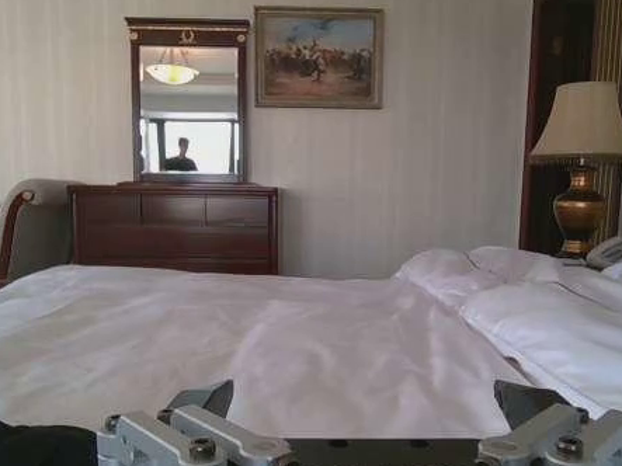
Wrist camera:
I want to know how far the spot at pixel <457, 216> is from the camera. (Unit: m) About 3.539 m
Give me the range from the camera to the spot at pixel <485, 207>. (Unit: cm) About 352.8 cm
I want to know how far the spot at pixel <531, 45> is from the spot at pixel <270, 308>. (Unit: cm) About 296.6 cm
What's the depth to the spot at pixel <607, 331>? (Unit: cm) About 65.7 cm
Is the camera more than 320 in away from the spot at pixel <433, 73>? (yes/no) No
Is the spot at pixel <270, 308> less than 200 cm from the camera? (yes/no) Yes
